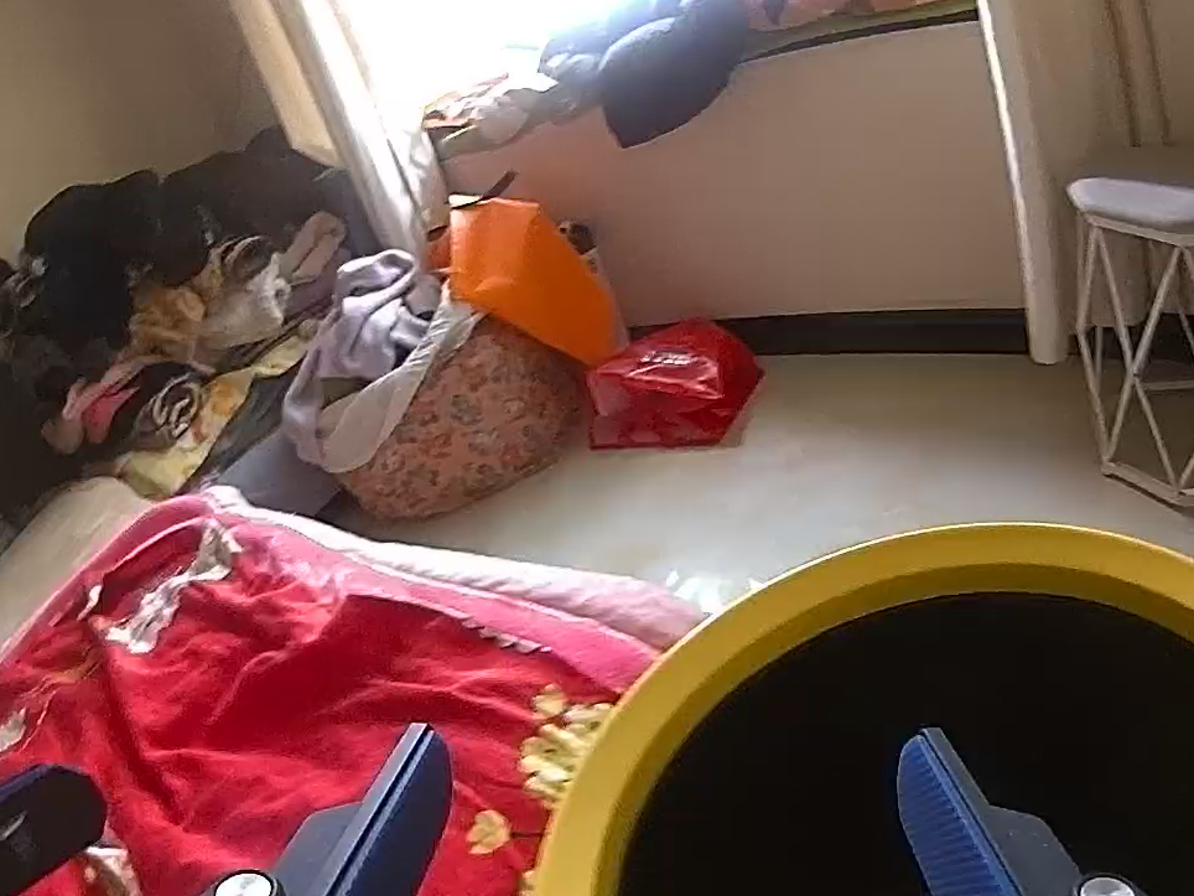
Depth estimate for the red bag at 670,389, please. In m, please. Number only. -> 1.462
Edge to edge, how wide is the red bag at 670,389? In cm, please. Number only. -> 35.2
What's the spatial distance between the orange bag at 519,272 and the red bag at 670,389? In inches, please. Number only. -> 15.3
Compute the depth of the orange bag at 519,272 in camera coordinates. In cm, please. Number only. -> 142.5
